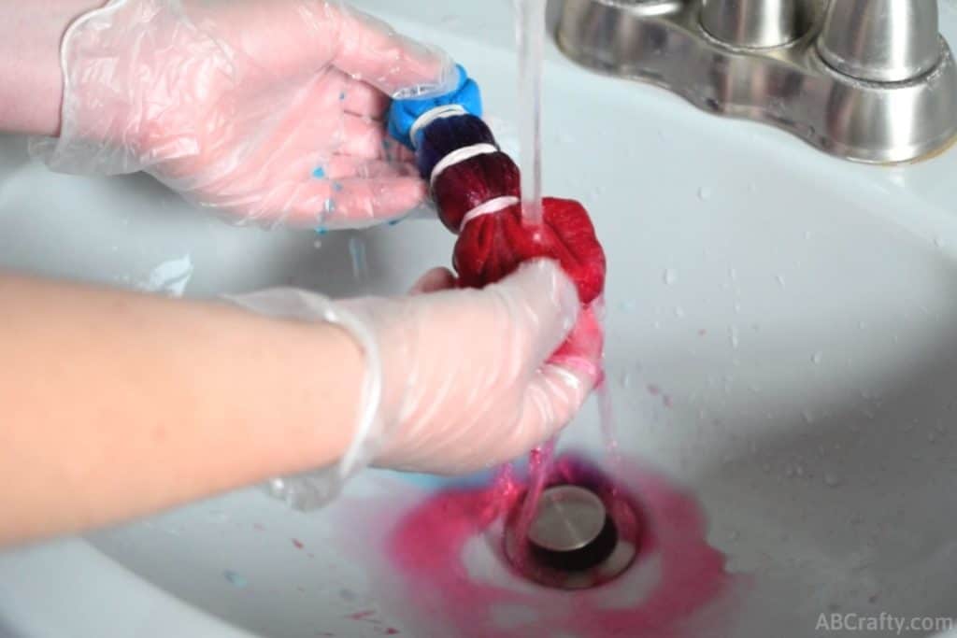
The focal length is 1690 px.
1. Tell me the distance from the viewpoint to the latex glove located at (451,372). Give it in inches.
22.7
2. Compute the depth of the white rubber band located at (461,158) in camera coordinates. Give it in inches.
26.5
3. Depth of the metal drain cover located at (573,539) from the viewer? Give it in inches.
29.3
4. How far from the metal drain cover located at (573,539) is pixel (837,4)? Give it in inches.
10.1
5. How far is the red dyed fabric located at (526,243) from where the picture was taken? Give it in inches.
25.3
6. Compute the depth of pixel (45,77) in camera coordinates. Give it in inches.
26.6
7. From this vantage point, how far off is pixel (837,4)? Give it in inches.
26.0
